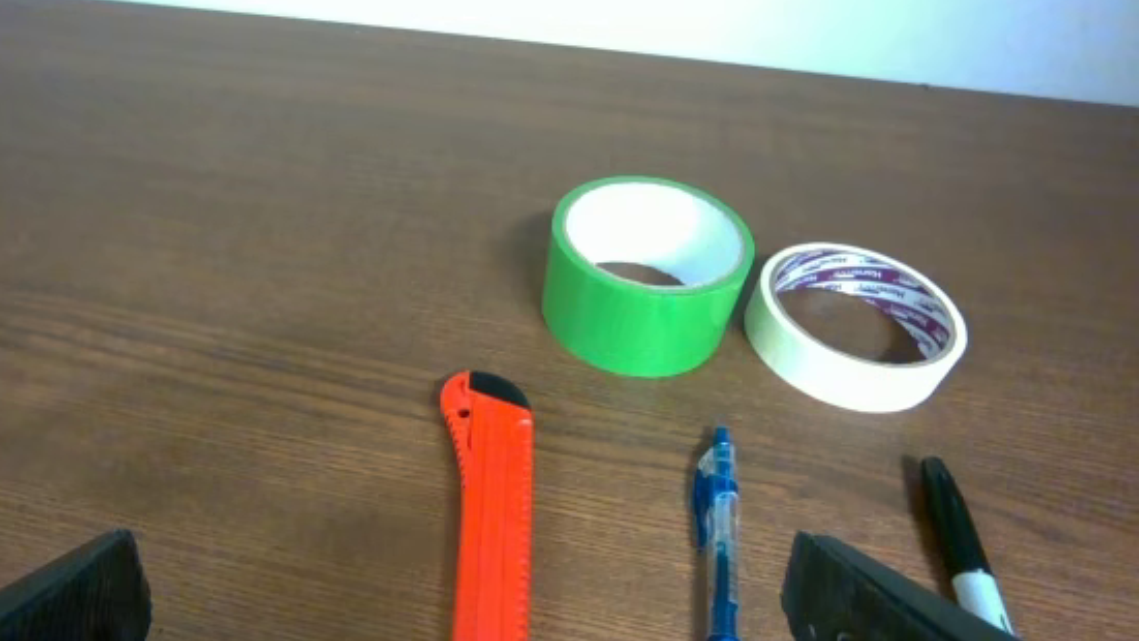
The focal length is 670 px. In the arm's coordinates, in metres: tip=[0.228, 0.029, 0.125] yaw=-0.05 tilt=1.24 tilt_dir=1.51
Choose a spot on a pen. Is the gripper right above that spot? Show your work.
Pen: pixel (947, 511)
Spot straight below the gripper: below the image
Gap right in the image ≈ 0.182 m
Gap up in the image ≈ 0.088 m
Image right, in the arm's axes = (cos(yaw), sin(yaw)) = (cos(-0.05), sin(-0.05)) = (0.999, -0.050)
Image up, in the arm's axes = (-sin(yaw), cos(yaw)) = (0.050, 0.999)
Move = gap right × image right + gap up × image up = 0.182 × (0.999, -0.050) + 0.088 × (0.050, 0.999) = (0.186, 0.079) m
Target = tip + move = (0.228, 0.029) + (0.186, 0.079) = (0.414, 0.108) m
Distance to move = √(0.186² + 0.079²) = 0.202 m
Lined up (within 0.02 m)? 0.202 ≥ 0.02, so no
